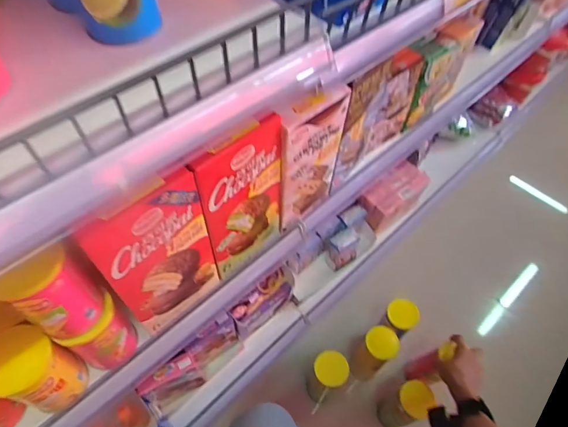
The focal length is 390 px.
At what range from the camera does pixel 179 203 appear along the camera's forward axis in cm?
38.7

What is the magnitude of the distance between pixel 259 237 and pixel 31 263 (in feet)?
0.968

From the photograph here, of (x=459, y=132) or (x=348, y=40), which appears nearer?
(x=348, y=40)

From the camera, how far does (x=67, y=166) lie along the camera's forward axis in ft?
0.871

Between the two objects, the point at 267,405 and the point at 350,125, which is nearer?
the point at 350,125

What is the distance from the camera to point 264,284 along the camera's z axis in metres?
0.833

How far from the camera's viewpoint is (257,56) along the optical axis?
0.332 metres

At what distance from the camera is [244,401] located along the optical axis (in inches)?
42.02

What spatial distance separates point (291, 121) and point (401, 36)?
0.183 meters

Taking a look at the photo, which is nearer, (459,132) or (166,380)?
(166,380)

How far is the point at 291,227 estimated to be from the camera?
0.622 metres

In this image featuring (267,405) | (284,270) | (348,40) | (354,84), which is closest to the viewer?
(348,40)

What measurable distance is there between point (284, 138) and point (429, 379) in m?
0.699

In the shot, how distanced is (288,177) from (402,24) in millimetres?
227

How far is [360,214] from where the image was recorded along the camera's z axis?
3.135 ft

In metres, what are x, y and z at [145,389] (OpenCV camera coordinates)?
(-0.240, 0.305, 0.670)

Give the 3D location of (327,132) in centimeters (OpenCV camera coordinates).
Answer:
(5.4, -10.2, 49.3)

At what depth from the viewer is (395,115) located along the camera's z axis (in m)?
0.682

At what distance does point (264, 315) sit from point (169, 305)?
14.71 inches

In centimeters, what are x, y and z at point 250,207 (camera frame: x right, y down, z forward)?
(-4.3, -0.8, 49.4)

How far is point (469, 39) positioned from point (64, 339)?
764 millimetres

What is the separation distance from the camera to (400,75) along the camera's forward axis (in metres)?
0.606

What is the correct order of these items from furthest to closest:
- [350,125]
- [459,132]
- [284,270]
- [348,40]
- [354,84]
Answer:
[459,132]
[284,270]
[350,125]
[354,84]
[348,40]
